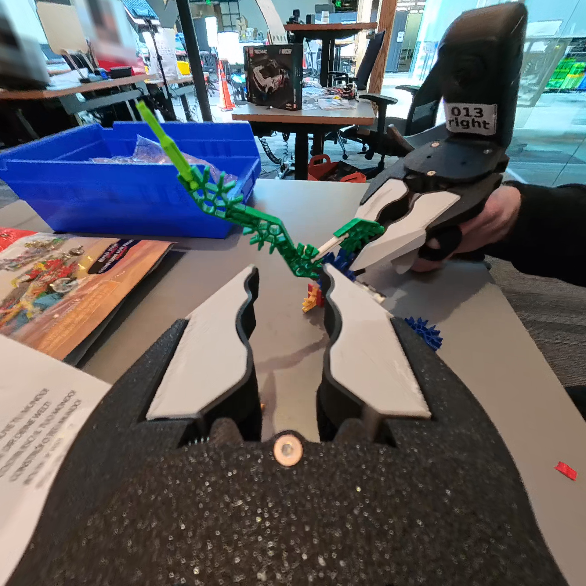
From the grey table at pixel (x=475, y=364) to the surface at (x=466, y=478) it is 0.199m.
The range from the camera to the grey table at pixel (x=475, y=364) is 0.208m.
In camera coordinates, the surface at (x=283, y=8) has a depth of 4.956m.
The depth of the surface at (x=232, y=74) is 4.657m.
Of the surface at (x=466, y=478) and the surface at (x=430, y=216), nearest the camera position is the surface at (x=466, y=478).
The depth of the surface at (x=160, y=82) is 2.288m.
